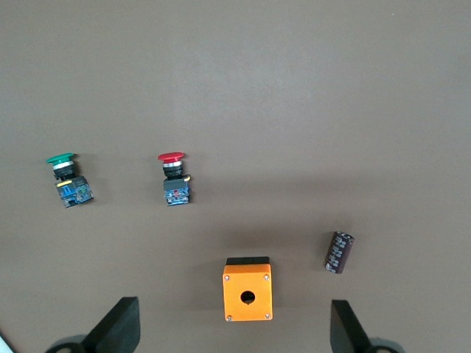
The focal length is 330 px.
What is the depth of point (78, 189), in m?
0.50
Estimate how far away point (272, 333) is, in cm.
57.3
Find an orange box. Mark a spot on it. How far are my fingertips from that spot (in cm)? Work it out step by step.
Where the fingertips would meet: pixel (238, 307), depth ≈ 16.4 cm
Orange box: pixel (246, 276), depth ≈ 48.4 cm
Forward = object depth - fingertip depth = 48.4 - 16.4 = 32.0 cm
Right of the fingertips ≈ -0.8 cm
Down from the fingertips ≈ 7.0 cm
Total distance = √(forward² + right² + down²) = √(32.0² + (-0.8)² + 7.0²) = 32.8 cm
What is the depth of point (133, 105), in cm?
49.6
